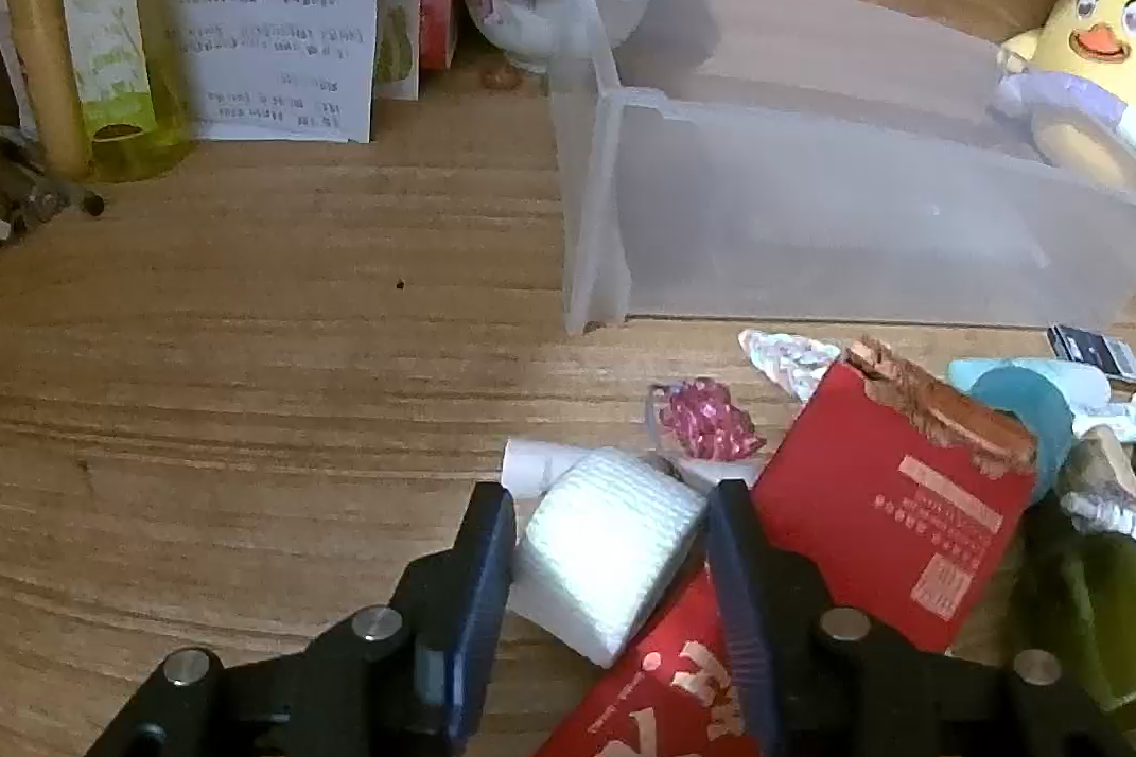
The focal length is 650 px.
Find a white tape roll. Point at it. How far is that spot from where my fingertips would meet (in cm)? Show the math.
Where the fingertips would meet: at (611, 507), depth ≈ 13.1 cm
White tape roll: at (604, 543), depth ≈ 10.8 cm
Forward = object depth − fingertip depth = 10.8 − 13.1 = -2.3 cm
Right of the fingertips ≈ -0.1 cm
Down from the fingertips ≈ 0.1 cm
Total distance = √(forward² + right² + down²) = √((-2.3)² + (-0.1)² + 0.1²) = 2.3 cm
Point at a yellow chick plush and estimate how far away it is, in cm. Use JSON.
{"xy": [1129, 27], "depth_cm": 27.8}
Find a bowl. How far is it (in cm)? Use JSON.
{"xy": [527, 27], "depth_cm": 28.7}
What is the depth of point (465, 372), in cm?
18.0
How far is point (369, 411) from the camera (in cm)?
16.5
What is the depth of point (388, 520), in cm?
14.4
